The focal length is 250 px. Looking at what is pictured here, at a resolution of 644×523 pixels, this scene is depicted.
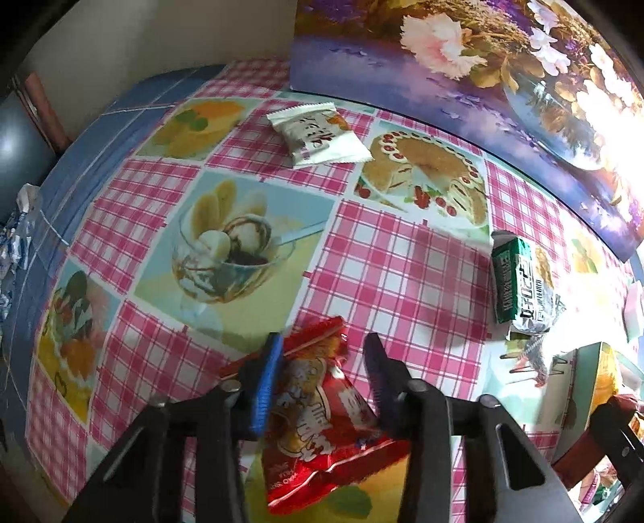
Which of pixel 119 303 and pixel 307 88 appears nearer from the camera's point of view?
pixel 119 303

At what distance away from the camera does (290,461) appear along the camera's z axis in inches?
2.91

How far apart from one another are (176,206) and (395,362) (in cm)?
18.6

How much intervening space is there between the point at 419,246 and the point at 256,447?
16.1 centimetres

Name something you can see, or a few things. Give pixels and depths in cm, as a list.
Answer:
- red snack packet (322, 423): 8.0 cm
- white packet (318, 133): 16.8 cm

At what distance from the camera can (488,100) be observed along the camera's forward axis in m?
0.159

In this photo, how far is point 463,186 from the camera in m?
0.181

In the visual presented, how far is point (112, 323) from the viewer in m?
0.131

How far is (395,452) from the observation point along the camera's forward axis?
7.8cm

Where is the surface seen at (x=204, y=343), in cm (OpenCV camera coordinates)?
(-6.9, 4.0, 13.1)

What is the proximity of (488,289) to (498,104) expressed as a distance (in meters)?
0.196

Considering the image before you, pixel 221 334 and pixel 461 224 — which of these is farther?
pixel 461 224

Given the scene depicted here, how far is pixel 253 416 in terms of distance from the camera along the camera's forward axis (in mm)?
67

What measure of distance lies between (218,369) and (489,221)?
0.226 metres

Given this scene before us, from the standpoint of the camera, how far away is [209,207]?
166 mm

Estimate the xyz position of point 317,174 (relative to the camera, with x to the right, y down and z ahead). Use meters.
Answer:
(-0.002, -0.077, 0.177)

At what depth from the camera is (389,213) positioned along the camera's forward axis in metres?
0.165

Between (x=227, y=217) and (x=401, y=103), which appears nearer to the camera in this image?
(x=227, y=217)
